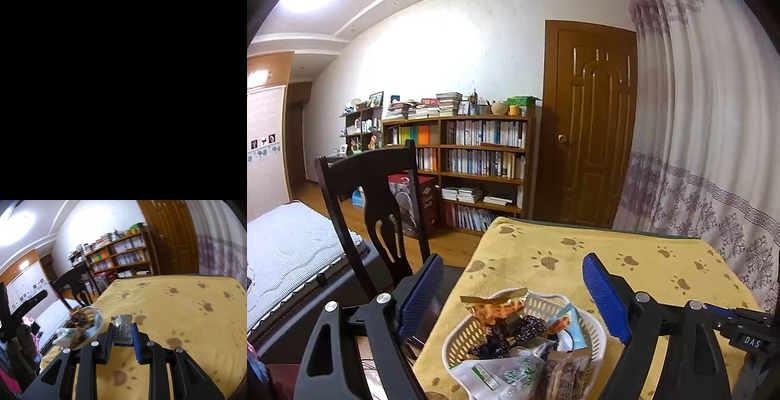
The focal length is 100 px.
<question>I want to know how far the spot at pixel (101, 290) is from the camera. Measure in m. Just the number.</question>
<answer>2.13</answer>
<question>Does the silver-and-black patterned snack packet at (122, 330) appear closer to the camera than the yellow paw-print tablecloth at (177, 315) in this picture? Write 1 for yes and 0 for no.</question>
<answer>1</answer>
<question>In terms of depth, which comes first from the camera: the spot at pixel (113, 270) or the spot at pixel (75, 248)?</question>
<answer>spot at pixel (113, 270)</answer>
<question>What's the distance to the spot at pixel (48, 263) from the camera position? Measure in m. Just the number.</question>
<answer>3.98</answer>
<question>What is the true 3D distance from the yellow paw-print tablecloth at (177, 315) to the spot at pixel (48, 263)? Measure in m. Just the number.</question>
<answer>6.25</answer>
